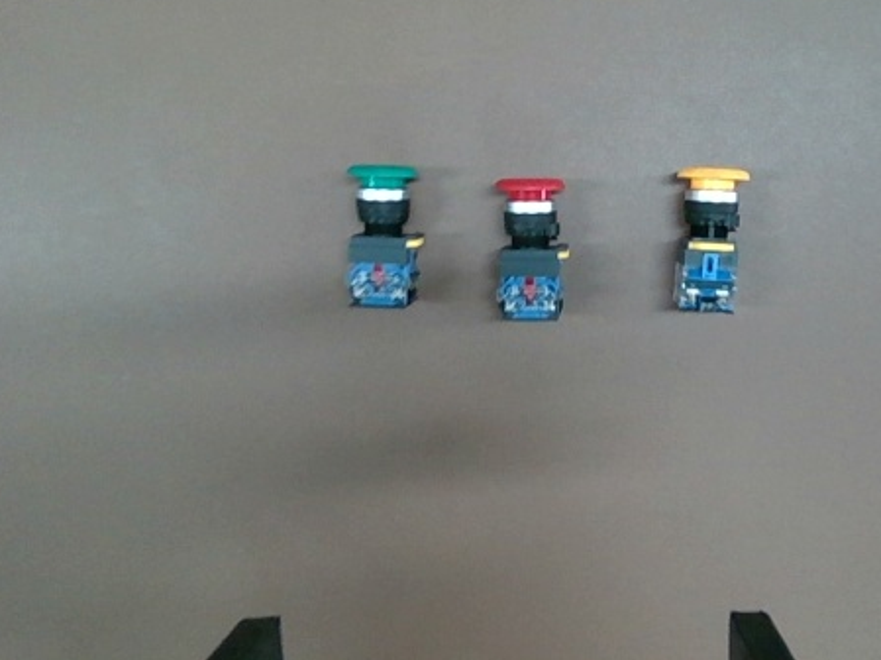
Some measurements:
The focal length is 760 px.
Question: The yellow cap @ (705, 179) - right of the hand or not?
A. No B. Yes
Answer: B.

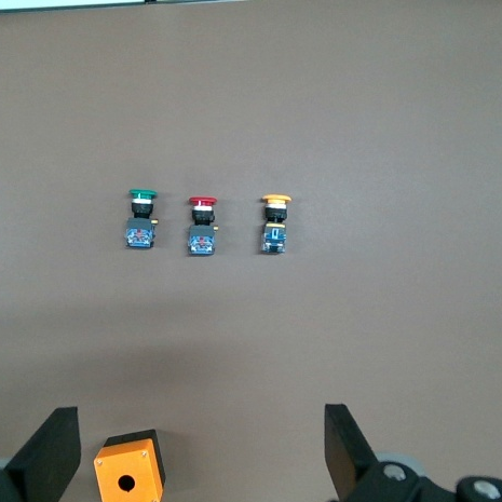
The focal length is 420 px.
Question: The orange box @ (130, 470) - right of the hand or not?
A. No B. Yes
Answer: A.

